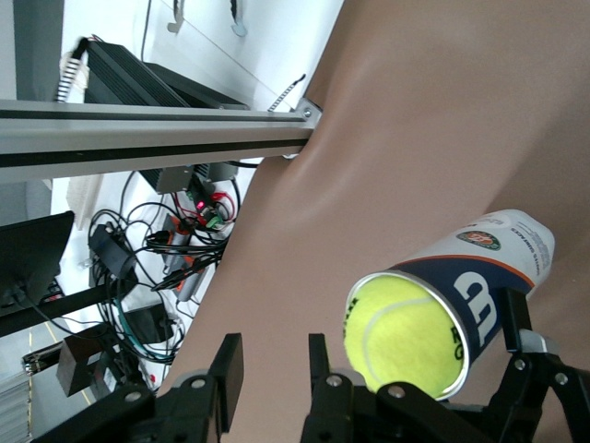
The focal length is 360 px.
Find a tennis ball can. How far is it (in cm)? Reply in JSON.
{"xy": [422, 316], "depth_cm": 18.3}
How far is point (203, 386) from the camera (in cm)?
11.5
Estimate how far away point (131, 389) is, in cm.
11.0
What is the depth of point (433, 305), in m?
0.184
